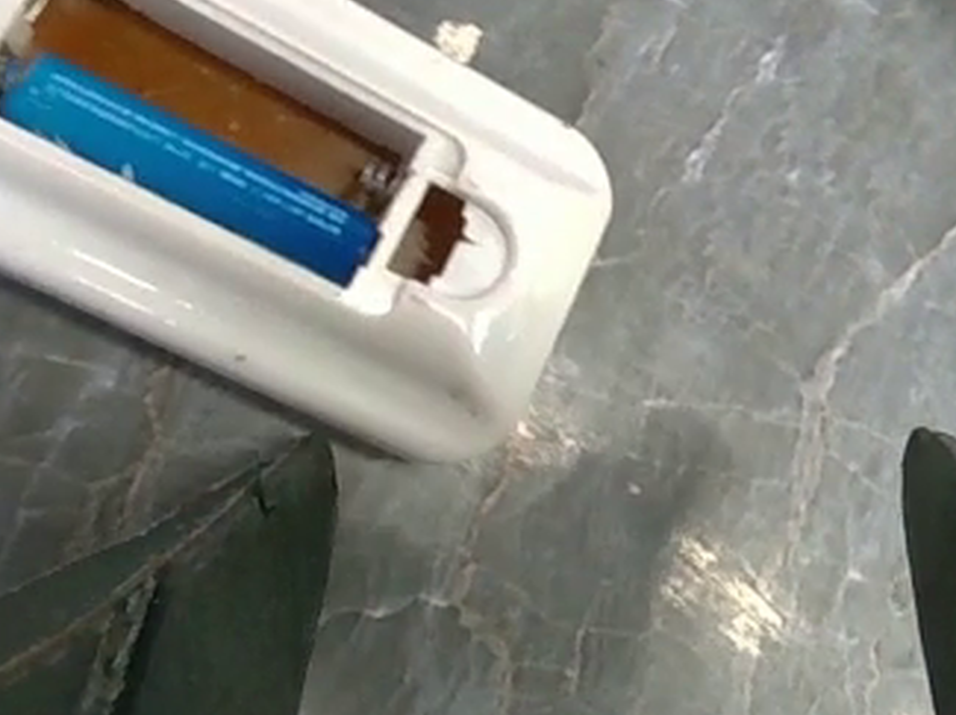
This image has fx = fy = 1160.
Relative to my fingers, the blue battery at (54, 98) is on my left.
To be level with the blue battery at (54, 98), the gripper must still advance 2 centimetres.
